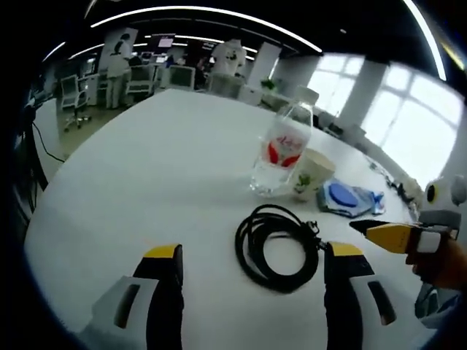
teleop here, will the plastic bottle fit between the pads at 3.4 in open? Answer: Yep
